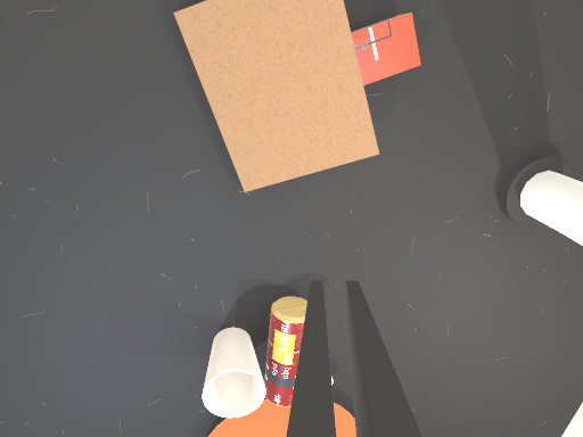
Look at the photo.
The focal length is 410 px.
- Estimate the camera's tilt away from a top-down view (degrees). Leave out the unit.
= 24
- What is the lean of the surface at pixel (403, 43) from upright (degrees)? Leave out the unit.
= 90
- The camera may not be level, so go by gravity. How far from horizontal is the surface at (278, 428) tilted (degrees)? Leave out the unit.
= 0
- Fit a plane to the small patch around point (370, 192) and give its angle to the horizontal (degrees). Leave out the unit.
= 0
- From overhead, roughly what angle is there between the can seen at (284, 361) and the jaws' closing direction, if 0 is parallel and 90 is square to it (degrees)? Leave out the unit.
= 84
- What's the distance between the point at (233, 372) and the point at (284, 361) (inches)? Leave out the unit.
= 3
